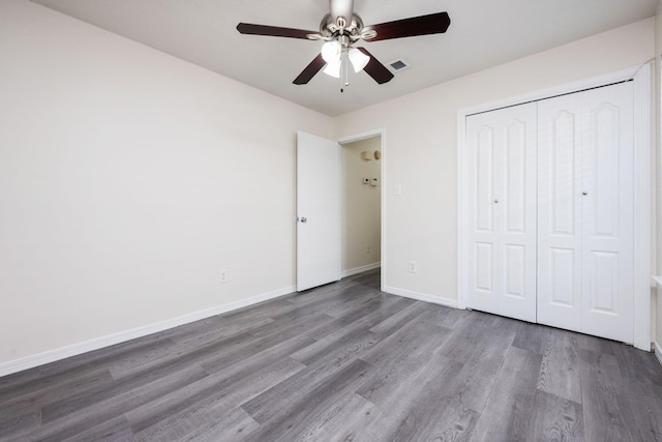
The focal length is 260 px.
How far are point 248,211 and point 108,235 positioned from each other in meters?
1.25

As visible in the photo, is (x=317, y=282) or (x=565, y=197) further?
(x=317, y=282)

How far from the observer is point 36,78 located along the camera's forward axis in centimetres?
181

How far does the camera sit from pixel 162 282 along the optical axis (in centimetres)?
237

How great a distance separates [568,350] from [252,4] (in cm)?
336

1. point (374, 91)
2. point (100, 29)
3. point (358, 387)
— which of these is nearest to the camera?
point (358, 387)

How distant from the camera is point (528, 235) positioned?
244cm

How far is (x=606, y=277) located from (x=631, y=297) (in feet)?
0.61

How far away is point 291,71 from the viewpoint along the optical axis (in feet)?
8.76

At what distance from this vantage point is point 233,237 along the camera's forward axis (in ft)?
9.36

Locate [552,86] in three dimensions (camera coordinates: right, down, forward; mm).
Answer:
(1916, -1161, 2281)

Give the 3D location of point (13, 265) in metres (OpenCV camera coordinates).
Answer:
(-2.09, 0.29, 1.75)

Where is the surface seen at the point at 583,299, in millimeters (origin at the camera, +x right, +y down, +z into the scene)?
(2109, 656, 2203)

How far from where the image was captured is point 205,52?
7.71 ft

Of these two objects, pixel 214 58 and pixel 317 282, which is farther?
pixel 317 282

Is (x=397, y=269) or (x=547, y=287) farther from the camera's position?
(x=397, y=269)

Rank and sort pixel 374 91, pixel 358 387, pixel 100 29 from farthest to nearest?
pixel 374 91 → pixel 100 29 → pixel 358 387

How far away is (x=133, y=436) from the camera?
124 cm

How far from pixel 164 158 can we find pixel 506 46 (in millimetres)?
3116

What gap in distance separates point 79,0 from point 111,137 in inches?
34.5

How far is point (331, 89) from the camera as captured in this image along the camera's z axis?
120 inches

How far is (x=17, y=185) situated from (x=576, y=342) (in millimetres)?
4210

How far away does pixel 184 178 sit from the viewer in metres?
2.49
